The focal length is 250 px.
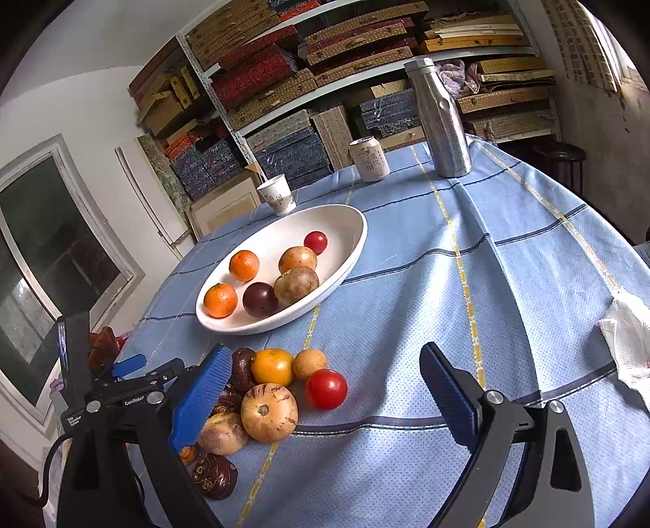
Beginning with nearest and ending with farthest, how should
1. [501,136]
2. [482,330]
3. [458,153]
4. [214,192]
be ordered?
1. [482,330]
2. [458,153]
3. [501,136]
4. [214,192]

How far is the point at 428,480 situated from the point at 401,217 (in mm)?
311

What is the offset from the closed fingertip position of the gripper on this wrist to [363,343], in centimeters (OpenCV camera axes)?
(3.0, 1.9, 7.4)

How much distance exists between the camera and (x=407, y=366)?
6.22 inches

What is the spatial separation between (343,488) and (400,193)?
0.406m

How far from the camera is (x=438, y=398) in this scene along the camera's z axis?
0.086 m

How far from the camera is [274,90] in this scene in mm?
1030

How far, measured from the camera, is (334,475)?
120 mm

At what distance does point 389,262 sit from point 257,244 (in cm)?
24.3

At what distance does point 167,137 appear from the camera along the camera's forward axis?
136.1 centimetres

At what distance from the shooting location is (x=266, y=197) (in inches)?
21.38

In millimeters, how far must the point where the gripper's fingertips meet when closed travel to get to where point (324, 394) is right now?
51

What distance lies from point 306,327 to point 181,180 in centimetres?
180.2

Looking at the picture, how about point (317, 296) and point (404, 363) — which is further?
point (317, 296)

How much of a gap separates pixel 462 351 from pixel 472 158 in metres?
0.399

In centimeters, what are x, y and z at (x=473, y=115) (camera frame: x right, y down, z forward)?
(74.6, -82.5, 91.1)

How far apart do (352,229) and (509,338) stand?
0.233 metres

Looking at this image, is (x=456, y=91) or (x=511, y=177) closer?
(x=511, y=177)

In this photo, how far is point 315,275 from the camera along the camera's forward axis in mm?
243

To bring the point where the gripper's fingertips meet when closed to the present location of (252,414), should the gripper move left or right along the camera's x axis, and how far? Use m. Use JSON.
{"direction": "left", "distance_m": 0.055}

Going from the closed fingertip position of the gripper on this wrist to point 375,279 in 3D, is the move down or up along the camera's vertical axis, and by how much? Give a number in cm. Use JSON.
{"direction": "up", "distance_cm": 3.4}

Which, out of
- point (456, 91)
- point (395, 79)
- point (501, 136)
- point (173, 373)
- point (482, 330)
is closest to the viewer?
point (482, 330)

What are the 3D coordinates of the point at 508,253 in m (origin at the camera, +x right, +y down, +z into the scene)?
(0.176, -0.023, 0.196)

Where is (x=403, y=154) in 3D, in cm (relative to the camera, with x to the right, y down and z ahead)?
(18.0, -28.8, 51.9)

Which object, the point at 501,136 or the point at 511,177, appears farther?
the point at 501,136

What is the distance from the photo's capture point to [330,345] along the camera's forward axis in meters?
0.217

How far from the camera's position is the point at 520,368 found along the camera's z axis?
11.9 centimetres
